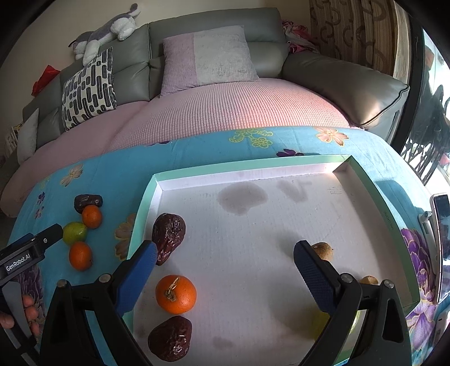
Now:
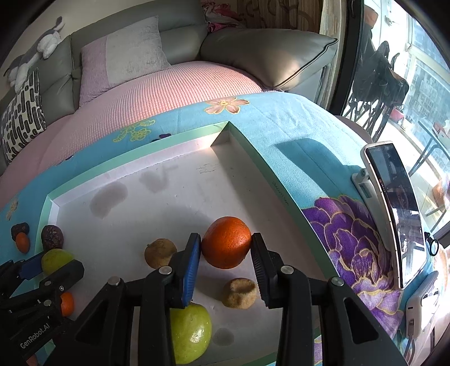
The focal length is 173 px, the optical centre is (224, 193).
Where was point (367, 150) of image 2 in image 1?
[434, 198]
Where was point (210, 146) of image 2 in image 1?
[332, 171]
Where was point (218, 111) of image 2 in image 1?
[328, 140]
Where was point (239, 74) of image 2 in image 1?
[328, 104]
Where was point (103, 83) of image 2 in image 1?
[191, 79]
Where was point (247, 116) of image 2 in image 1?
[351, 151]
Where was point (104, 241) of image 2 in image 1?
[244, 238]
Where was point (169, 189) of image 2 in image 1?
[309, 202]
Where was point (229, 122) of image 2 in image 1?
[351, 156]
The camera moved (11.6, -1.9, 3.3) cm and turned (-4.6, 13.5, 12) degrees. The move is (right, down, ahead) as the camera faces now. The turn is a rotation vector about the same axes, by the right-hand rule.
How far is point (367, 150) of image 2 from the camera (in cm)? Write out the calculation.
Same point in image 1: (434, 198)
Lens distortion: too large to triangulate
Estimated depth: about 13.1 cm
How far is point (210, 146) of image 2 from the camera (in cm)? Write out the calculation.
Same point in image 1: (332, 171)
Lens distortion: too large to triangulate
Estimated depth: about 22.0 cm
